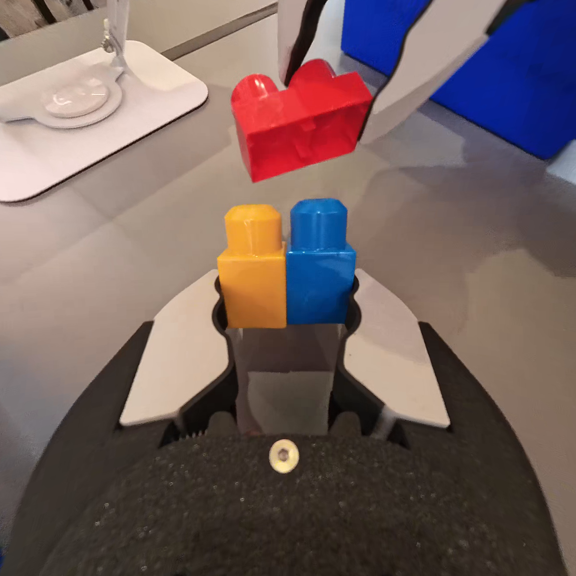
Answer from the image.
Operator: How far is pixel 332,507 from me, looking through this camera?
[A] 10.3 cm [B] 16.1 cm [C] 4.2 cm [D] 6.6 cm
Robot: C
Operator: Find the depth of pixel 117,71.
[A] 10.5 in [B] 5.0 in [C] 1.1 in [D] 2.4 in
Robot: A
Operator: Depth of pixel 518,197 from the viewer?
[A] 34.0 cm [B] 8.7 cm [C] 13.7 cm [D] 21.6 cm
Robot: D
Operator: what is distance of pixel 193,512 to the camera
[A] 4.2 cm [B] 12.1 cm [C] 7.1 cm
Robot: A
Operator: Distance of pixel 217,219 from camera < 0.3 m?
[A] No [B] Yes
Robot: B
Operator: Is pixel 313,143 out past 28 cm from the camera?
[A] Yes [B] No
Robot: B
